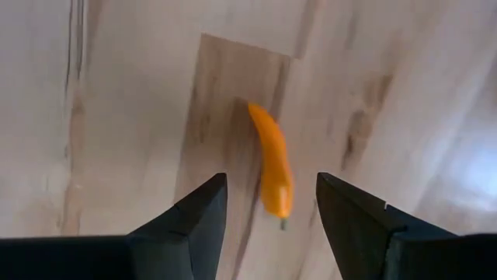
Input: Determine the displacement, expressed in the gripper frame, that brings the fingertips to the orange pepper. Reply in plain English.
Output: I can touch the orange pepper with my fingertips by moving 0.002 meters left, 0.003 meters up and 0.016 meters forward.
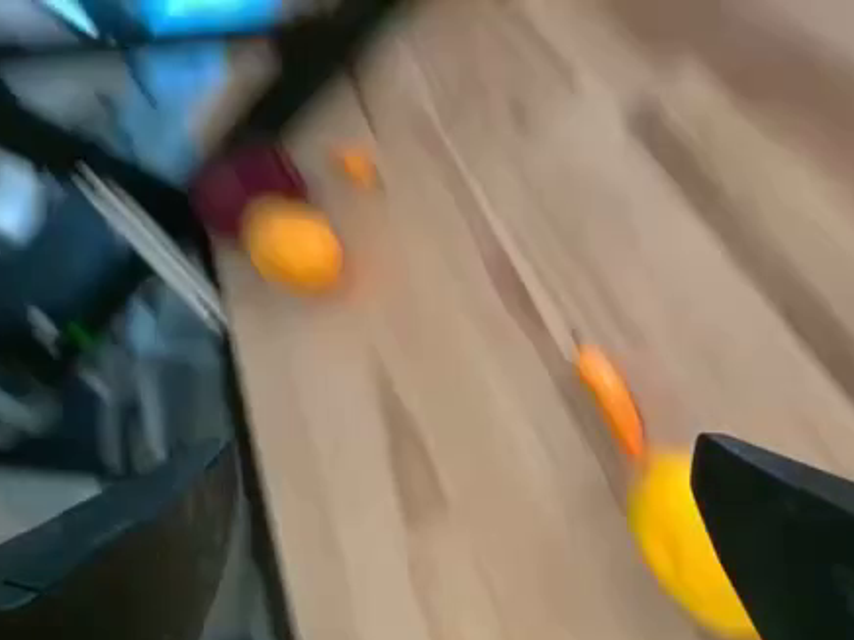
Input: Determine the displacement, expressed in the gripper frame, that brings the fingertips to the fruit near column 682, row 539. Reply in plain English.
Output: I can touch the fruit near column 682, row 539 with my fingertips by moving 0.079 meters right, 0.081 meters down and 0.087 meters forward.
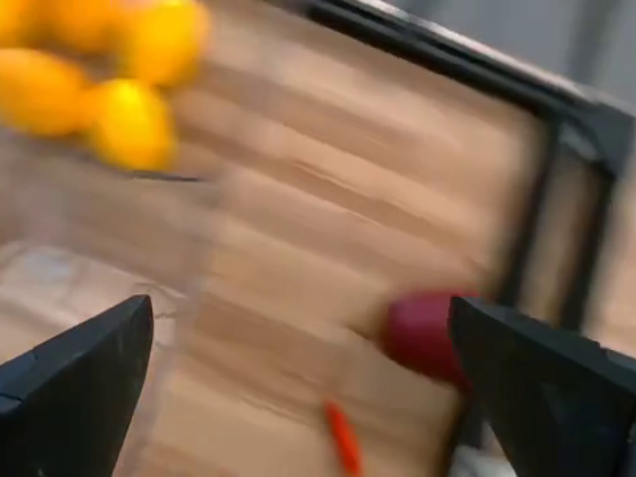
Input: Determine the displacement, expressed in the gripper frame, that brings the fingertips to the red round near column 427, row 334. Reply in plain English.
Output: I can touch the red round near column 427, row 334 with my fingertips by moving 0.097 meters right, 0.109 meters down and 0.158 meters forward.
